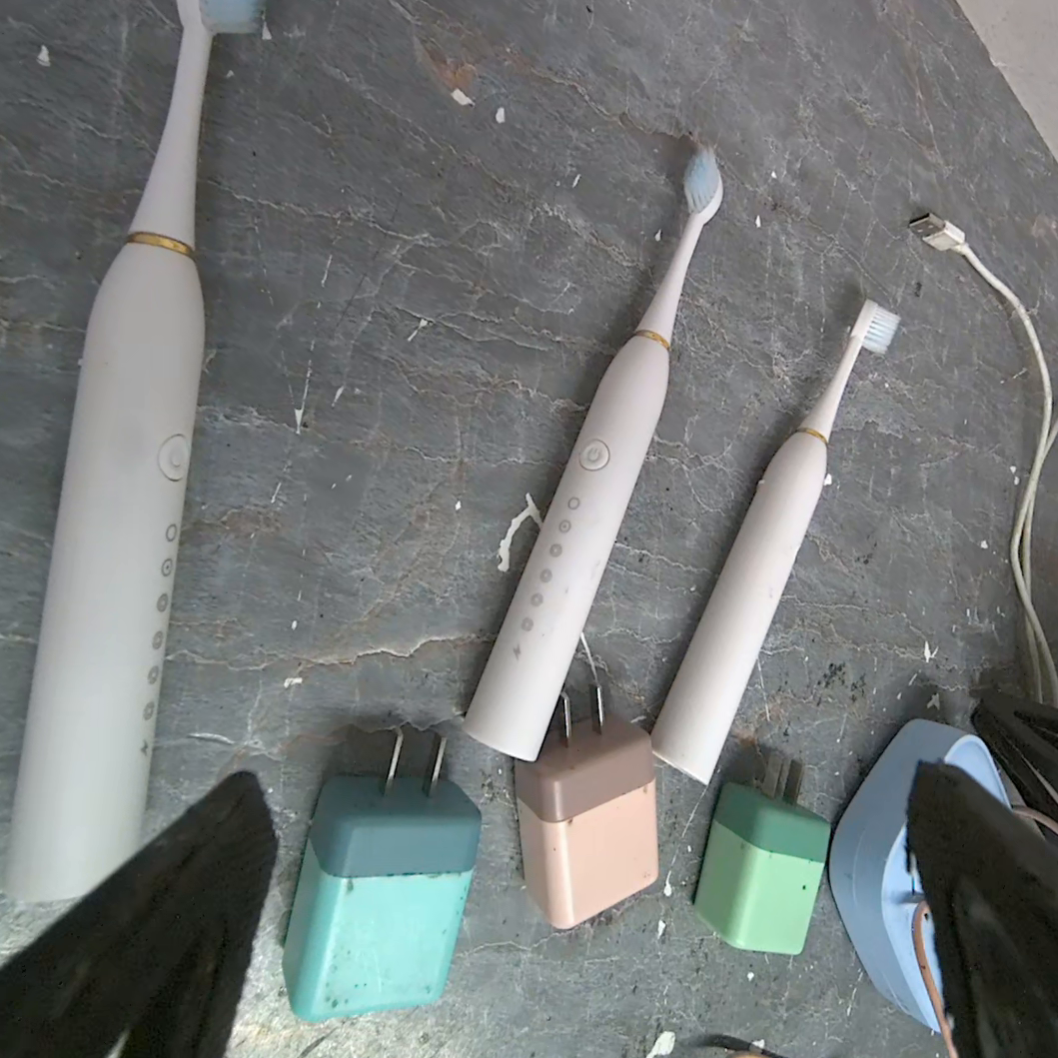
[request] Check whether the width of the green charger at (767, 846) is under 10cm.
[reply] yes
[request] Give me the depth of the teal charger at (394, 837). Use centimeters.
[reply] Looks like 17.5cm.
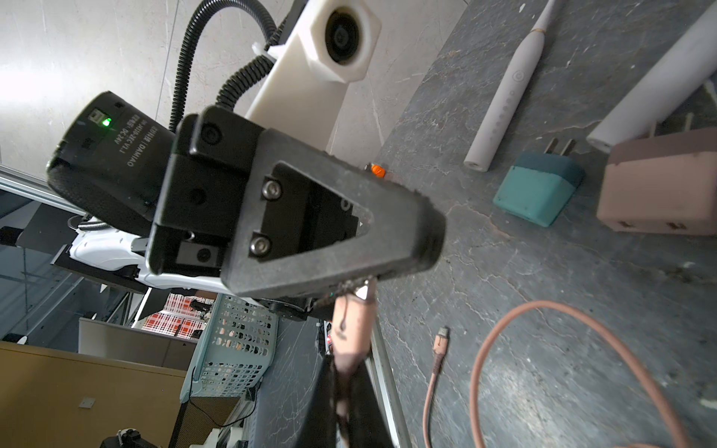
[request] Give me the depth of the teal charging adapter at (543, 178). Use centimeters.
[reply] Looks like 18.1cm.
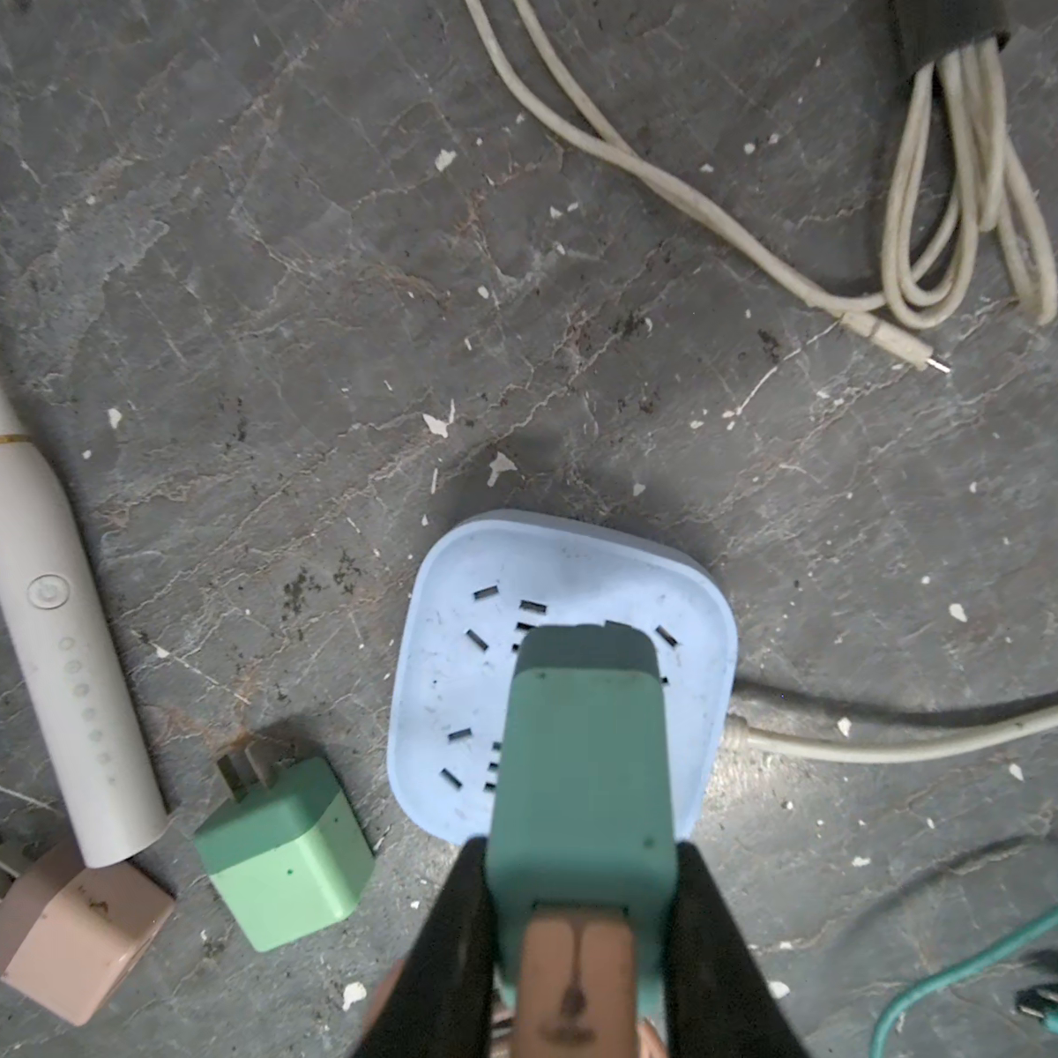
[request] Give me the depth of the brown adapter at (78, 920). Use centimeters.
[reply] Looks like 19.9cm.
